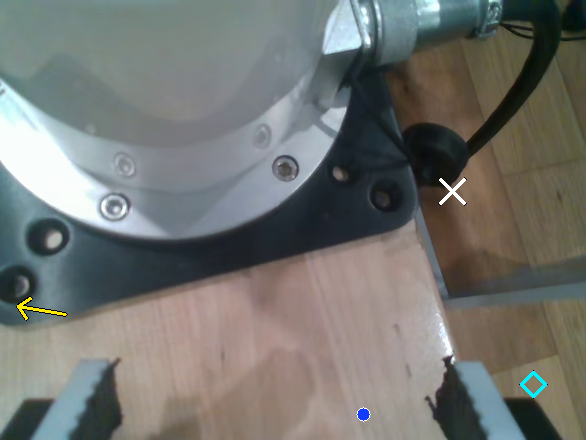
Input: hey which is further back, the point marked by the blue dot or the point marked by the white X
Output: The point marked by the white X.
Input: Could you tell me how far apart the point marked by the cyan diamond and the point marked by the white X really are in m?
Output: Approximately 0.412m.
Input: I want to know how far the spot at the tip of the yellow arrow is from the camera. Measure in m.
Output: Approximately 0.179m.
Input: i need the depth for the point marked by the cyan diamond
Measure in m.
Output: Approximately 1.108m.
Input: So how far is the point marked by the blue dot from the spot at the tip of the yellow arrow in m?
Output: Approximately 0.119m.
